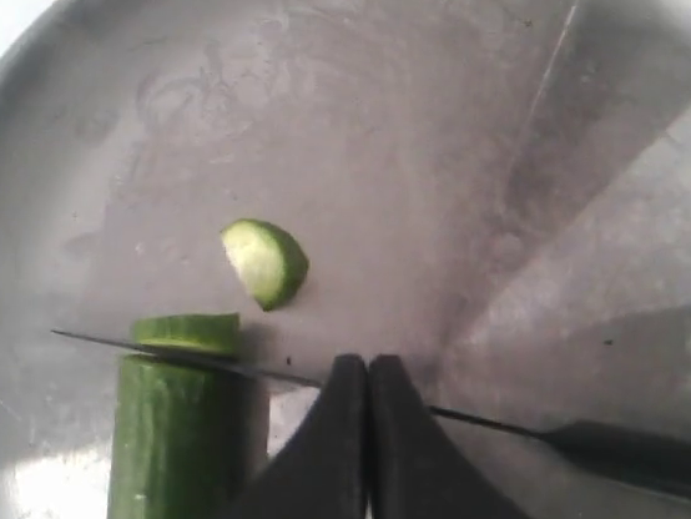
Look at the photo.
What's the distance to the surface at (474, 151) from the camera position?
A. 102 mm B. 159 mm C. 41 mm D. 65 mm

B

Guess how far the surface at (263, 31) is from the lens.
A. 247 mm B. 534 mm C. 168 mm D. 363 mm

C

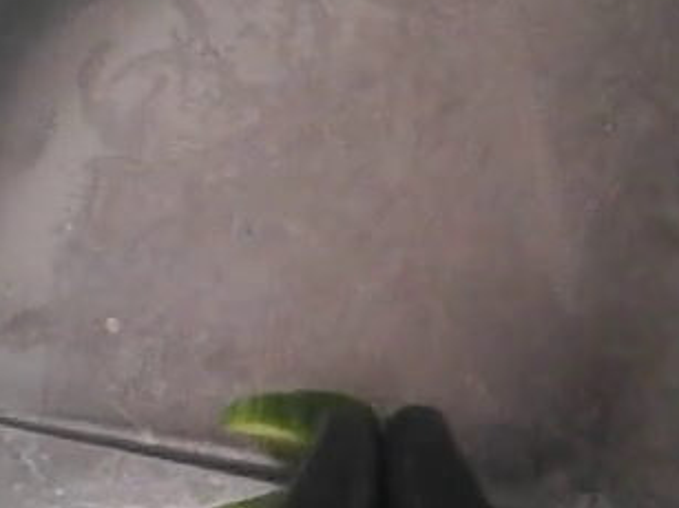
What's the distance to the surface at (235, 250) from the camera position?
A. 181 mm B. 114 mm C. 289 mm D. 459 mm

A

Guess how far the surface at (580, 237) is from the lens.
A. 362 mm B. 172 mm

B

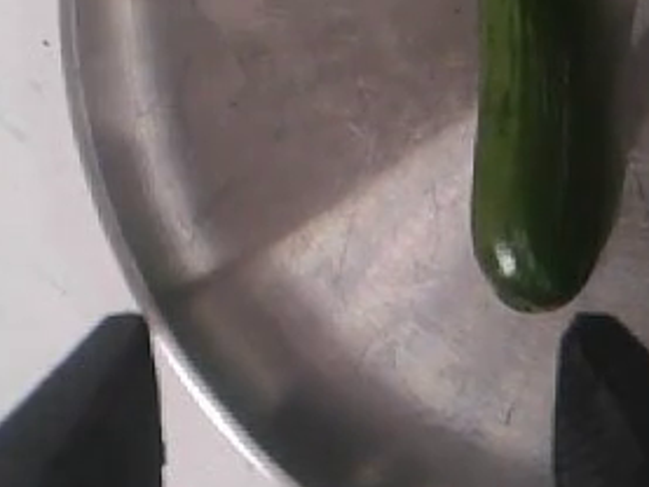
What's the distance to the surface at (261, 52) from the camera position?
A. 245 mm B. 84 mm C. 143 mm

A

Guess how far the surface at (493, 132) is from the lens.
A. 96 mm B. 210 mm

B

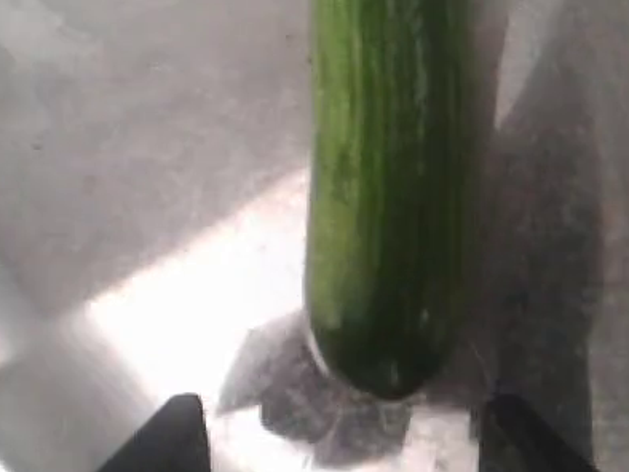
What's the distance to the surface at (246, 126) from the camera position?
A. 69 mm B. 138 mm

B

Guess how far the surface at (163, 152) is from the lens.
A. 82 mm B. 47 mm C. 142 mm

C

